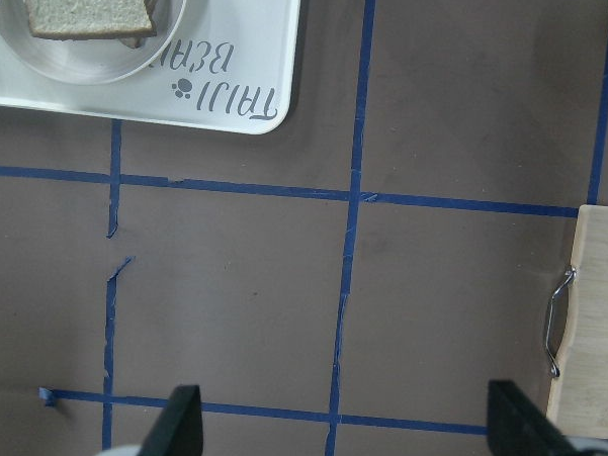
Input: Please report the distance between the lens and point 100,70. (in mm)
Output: 468
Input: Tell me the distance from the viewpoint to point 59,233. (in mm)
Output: 485
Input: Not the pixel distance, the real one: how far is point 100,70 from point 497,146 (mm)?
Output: 401
